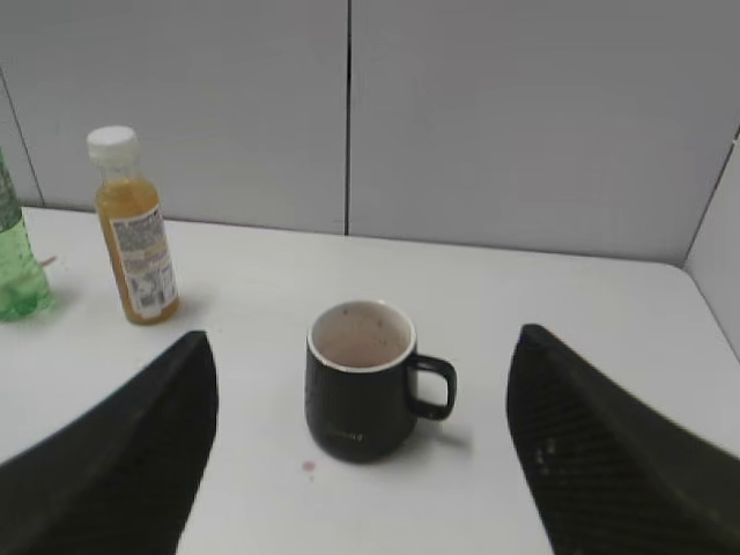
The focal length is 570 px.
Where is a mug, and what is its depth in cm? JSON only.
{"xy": [361, 396], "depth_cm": 38.7}
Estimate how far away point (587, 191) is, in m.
0.612
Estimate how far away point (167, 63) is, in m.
0.592
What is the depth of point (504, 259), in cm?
64.6
